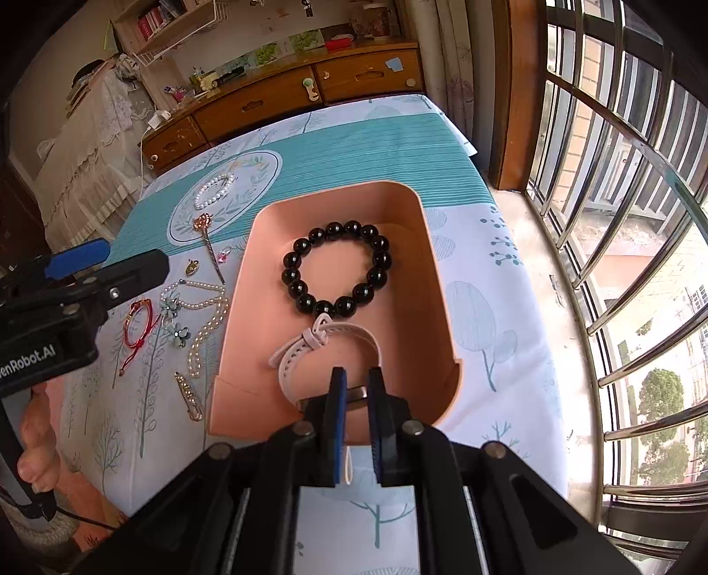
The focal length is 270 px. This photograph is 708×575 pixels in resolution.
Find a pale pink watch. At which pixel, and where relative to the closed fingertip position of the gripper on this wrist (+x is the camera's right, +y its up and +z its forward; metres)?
[308,346], offset (-0.032, 0.009, 0.046)

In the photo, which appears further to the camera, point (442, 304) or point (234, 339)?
point (234, 339)

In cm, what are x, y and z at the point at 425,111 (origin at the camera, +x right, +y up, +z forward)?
(11.2, 30.6, 33.6)

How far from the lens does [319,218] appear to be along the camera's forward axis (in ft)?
0.722

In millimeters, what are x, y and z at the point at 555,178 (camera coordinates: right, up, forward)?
(496, 315, 478)

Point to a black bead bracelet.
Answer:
(339, 268)

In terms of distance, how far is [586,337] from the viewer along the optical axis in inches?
16.86

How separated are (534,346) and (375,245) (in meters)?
0.136

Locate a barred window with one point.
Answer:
(620, 221)

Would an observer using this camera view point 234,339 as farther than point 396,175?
No

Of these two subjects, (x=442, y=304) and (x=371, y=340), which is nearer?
(x=442, y=304)

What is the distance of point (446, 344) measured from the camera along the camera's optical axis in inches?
5.31

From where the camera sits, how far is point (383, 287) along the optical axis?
192 mm

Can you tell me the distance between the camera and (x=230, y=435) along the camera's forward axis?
5.01 inches

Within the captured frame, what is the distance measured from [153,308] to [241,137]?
1.310ft

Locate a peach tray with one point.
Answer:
(432, 276)

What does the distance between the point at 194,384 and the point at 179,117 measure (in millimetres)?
1084

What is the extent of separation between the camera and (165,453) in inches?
6.57

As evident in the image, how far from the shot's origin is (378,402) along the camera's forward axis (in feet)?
0.300

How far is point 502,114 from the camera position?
1.626ft

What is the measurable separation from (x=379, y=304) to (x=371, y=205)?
0.083m
